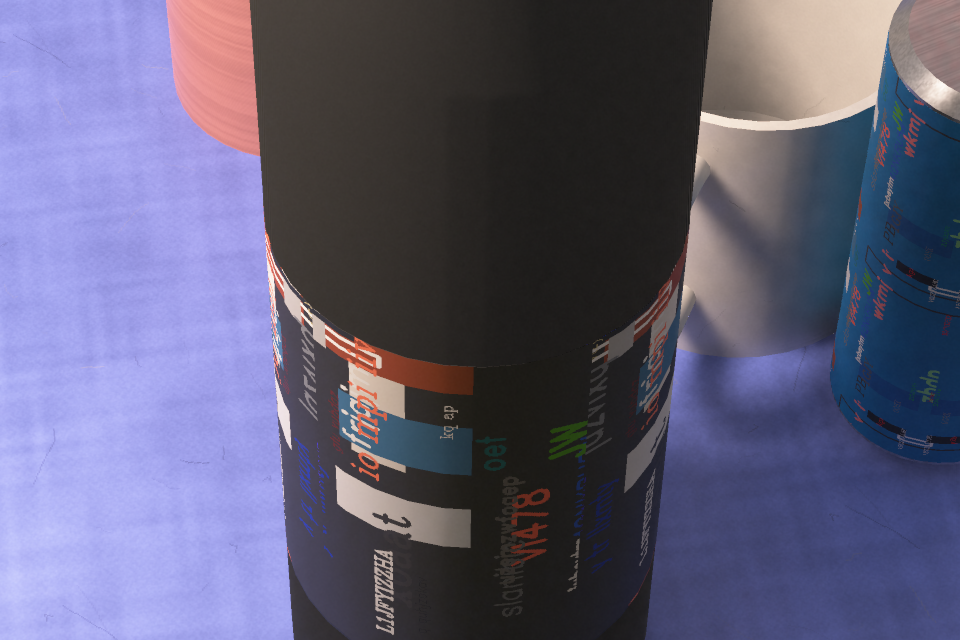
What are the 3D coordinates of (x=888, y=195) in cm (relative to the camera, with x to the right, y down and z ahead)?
(9.6, -2.9, 68.5)

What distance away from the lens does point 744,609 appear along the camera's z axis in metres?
0.722

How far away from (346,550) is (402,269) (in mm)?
106

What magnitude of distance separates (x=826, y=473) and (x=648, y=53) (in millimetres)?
251

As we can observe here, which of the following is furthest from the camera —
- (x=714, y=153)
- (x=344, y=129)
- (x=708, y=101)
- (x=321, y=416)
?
(x=708, y=101)

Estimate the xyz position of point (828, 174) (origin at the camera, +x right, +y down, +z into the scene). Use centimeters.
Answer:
(8.6, -3.6, 72.1)

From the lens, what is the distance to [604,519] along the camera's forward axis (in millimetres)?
631

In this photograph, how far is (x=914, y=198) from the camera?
0.677 metres

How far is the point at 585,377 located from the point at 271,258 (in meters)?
0.069

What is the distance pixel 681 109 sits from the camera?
1.793 feet

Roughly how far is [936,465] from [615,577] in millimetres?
130

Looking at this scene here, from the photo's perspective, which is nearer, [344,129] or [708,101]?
[344,129]

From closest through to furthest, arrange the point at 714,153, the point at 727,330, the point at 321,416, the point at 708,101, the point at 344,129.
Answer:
1. the point at 344,129
2. the point at 321,416
3. the point at 714,153
4. the point at 727,330
5. the point at 708,101

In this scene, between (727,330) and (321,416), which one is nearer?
(321,416)

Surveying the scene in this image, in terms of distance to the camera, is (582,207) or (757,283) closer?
(582,207)

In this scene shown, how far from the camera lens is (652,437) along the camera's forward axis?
629mm

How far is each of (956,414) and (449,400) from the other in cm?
19.4

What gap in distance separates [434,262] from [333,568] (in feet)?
0.406

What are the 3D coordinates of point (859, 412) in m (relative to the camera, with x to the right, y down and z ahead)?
(0.097, 0.024, 0.746)

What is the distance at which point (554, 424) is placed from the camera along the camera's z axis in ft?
1.943

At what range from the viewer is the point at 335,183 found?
54.4cm

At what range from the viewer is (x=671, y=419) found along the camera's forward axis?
0.759 meters

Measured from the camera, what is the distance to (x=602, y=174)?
0.538 m
